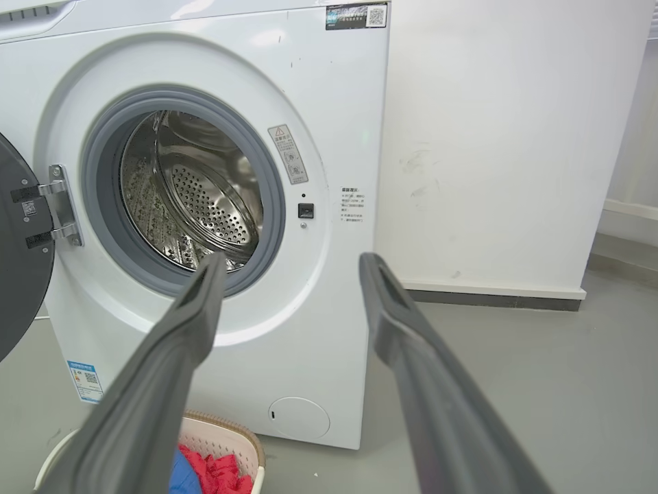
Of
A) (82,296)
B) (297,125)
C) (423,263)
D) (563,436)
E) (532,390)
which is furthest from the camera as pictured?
(423,263)

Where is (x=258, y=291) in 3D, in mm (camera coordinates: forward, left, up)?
(540, 115, -73)

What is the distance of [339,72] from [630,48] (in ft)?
2.94

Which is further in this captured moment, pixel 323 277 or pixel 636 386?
pixel 636 386

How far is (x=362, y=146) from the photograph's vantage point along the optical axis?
422 millimetres

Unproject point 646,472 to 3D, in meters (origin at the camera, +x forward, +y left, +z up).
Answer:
(0.647, -0.577, -0.409)

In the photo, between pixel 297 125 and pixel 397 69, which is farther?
pixel 397 69

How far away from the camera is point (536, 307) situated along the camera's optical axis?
3.748ft

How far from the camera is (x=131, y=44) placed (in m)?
0.41

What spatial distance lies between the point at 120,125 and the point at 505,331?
1083 millimetres

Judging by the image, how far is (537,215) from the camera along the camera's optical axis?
1.04 metres

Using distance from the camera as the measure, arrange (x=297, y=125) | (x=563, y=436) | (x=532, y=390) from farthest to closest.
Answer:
(x=532, y=390) > (x=563, y=436) > (x=297, y=125)

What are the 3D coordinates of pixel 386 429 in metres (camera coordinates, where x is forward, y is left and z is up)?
(0.716, -0.116, -0.377)

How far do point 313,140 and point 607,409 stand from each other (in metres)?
0.87

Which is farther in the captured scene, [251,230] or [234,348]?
[251,230]

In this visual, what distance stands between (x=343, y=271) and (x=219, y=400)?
0.37m

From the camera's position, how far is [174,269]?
24.11 inches

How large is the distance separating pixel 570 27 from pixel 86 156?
1.10 meters

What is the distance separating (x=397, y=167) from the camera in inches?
40.16

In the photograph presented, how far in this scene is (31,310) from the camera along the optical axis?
1.574 feet

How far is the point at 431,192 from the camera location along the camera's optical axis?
103.8 cm

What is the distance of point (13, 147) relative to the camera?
1.417 ft

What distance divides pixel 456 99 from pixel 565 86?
0.26 metres
